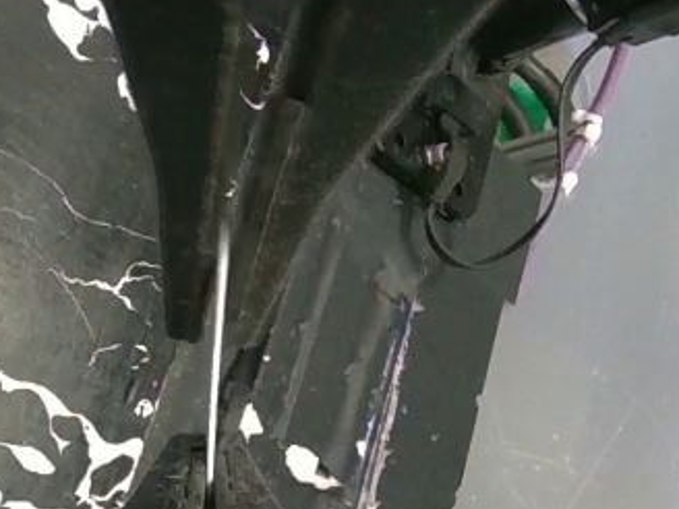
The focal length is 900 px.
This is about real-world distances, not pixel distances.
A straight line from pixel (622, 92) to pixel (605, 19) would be 0.18m long.
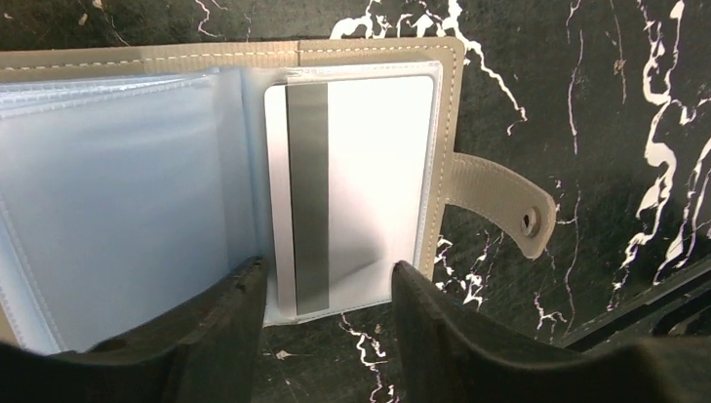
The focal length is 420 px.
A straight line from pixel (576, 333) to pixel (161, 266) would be 0.25m long.
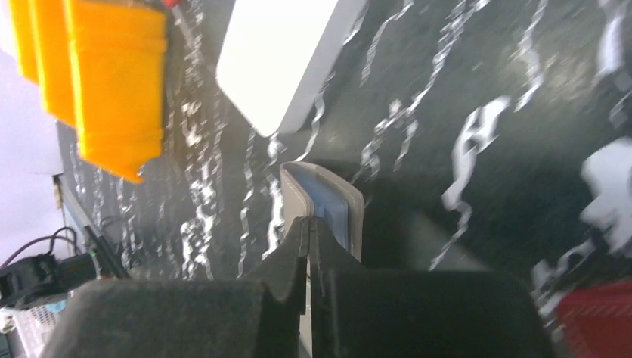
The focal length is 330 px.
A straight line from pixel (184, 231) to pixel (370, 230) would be 0.25m long.
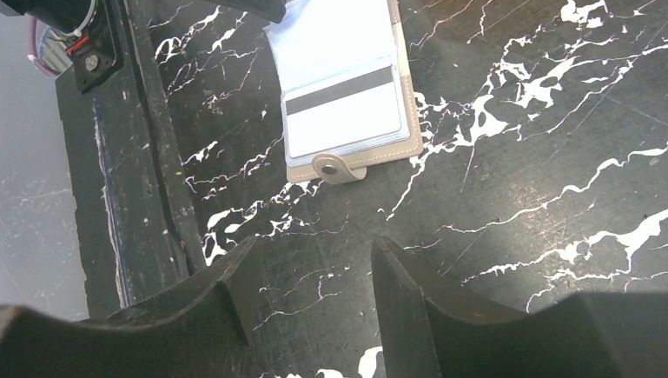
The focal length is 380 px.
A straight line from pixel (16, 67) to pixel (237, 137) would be 0.43m long.
